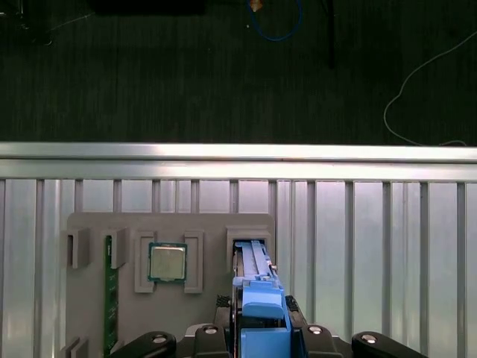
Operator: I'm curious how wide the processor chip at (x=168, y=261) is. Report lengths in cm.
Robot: Looks like 3.5 centimetres.
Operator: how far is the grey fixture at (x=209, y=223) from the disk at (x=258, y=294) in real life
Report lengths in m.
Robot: Just about 0.164 metres.
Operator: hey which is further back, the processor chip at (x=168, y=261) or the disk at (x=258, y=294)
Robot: My answer is the processor chip.
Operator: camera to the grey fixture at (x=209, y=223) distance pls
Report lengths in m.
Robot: Looks like 0.293 metres.
